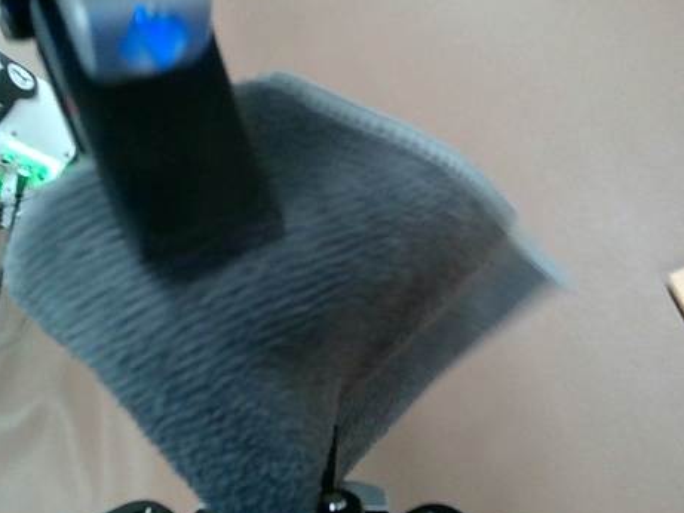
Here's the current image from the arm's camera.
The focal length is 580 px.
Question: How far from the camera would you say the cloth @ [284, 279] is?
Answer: The cloth @ [284, 279] sits about 11.8 centimetres away.

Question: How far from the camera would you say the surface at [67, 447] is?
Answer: The surface at [67, 447] sits about 67.1 centimetres away.

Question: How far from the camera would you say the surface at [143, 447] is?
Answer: The surface at [143, 447] sits about 62.6 centimetres away.

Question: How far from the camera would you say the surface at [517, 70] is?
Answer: The surface at [517, 70] sits about 58.5 centimetres away.

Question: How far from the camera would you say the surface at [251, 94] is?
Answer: The surface at [251, 94] sits about 12.9 centimetres away.

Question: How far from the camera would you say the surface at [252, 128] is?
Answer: The surface at [252, 128] sits about 12.7 centimetres away.

